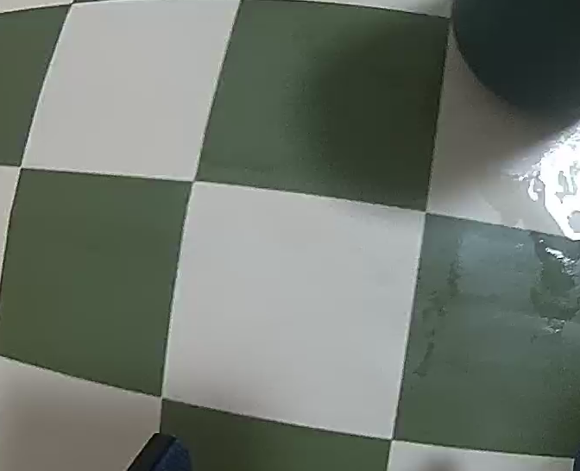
Operator: distance the surface at <513, 178> and the table at <291, 258>
Robot: 0.079 m
Operator: Quick check: how far is the surface at <362, 216> from the surface at <459, 125>?
Robot: 0.046 m
